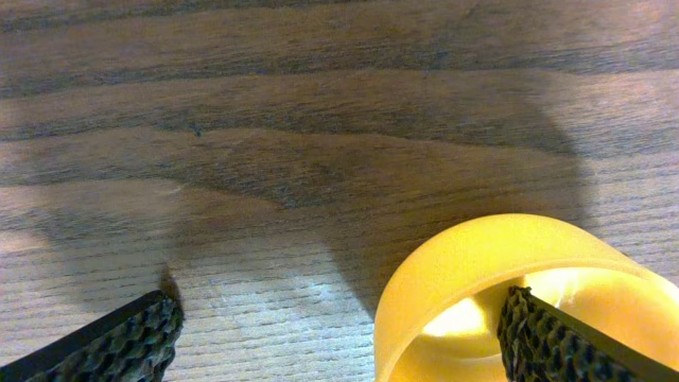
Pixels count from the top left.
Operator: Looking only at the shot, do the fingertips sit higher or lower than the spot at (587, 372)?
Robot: Higher
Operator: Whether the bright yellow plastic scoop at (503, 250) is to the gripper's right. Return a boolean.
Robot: True
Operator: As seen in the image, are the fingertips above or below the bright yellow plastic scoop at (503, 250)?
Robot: Below
